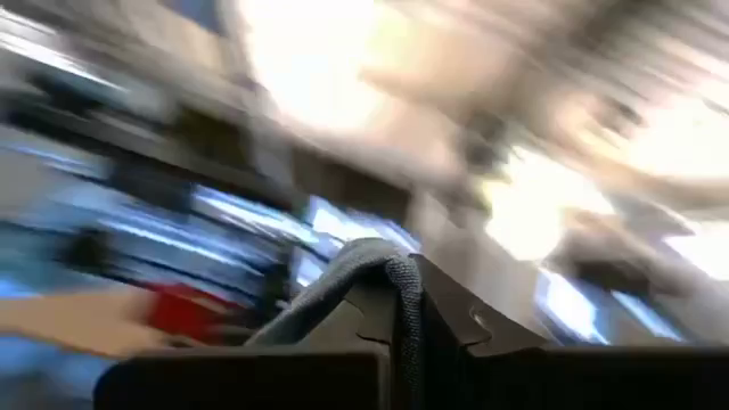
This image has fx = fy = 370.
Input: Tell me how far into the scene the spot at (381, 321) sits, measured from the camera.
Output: 6.6 cm.
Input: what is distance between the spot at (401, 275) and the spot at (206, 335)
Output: 213.7 cm.
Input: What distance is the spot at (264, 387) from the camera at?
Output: 3.6 cm.
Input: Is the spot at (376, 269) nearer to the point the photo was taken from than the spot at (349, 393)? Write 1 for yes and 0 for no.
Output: 0
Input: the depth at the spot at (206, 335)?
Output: 193.6 cm.
